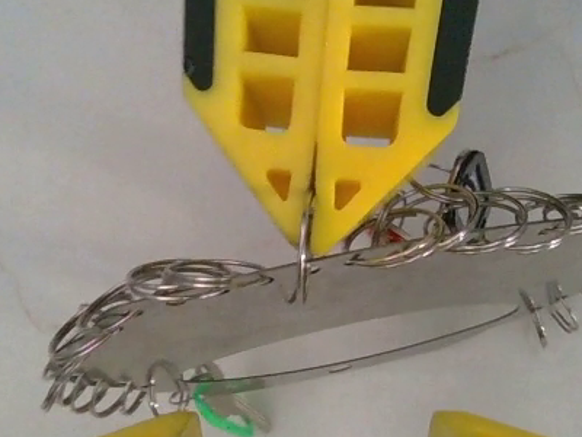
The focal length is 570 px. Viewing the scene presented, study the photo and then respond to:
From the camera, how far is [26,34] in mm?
365

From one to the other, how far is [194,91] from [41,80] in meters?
0.28

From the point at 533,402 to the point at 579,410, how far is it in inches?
0.66

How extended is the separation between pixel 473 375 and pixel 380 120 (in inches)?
6.07

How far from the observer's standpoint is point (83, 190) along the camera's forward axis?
0.32 m

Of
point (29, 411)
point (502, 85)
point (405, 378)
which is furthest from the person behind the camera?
point (29, 411)

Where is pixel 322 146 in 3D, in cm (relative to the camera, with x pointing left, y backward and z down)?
(-0.6, -10.4, -1.3)

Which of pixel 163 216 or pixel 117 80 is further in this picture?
pixel 117 80

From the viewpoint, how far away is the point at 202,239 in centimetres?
28.4

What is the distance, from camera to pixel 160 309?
4.80 inches

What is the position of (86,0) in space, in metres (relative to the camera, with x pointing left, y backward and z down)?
(0.126, -0.357, -0.134)

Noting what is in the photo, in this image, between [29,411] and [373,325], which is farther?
[29,411]

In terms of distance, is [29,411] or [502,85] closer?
[502,85]

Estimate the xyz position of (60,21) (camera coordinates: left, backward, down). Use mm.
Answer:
(143, -359, -122)

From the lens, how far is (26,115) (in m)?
0.34

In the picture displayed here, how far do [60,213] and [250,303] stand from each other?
227 millimetres

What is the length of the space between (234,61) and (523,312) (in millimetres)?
175

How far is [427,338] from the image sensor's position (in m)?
0.24

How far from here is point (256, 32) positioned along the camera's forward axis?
10.5cm

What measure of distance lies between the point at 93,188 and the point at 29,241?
47 millimetres

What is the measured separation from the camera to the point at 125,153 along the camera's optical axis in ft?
1.03

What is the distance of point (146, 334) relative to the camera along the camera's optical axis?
0.13 metres

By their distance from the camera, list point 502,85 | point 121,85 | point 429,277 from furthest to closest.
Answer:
point 121,85
point 502,85
point 429,277
